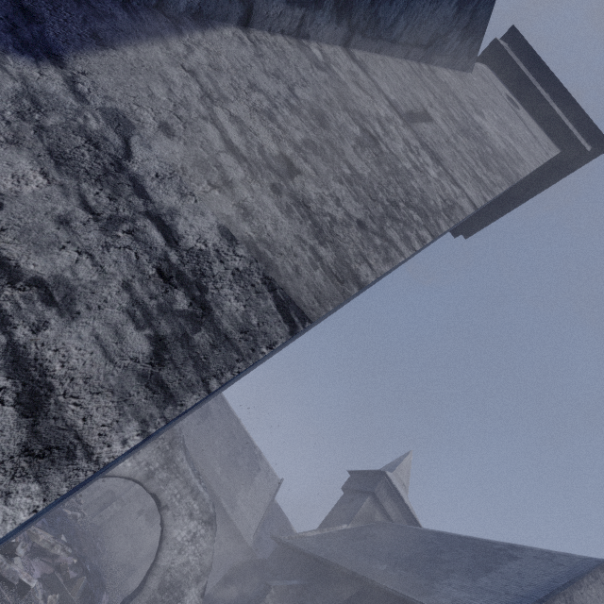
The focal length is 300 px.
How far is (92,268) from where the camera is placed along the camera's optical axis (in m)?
1.22

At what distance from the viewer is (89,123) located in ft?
4.95

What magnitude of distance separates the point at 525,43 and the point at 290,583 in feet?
70.2

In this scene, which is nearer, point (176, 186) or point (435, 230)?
point (176, 186)

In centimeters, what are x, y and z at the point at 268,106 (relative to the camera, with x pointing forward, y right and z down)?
(233, -26, -151)

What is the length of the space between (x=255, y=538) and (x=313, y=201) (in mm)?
30423

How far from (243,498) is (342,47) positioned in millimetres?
30259

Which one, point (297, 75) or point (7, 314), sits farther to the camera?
point (297, 75)

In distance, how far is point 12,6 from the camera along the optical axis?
159 centimetres

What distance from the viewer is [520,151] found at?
5.66m

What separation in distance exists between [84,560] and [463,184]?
1497 centimetres

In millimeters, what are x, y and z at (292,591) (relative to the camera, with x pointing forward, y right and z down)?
(13023, -427, 12474)

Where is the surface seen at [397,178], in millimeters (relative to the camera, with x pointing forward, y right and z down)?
(2828, 897, -1153)

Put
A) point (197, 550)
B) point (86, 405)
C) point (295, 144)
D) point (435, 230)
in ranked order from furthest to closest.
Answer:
point (197, 550), point (435, 230), point (295, 144), point (86, 405)

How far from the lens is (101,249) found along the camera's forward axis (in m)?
1.27

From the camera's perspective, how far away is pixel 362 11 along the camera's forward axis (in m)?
3.38

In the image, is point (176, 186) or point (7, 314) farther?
point (176, 186)

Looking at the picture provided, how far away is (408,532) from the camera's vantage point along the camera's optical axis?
17.2 meters

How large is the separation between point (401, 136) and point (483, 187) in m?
1.39

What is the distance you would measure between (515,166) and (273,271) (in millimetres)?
5439

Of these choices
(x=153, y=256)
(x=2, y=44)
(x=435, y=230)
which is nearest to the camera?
(x=153, y=256)

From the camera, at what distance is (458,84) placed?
5.61 metres

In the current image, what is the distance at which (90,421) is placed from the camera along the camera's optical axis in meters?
1.01
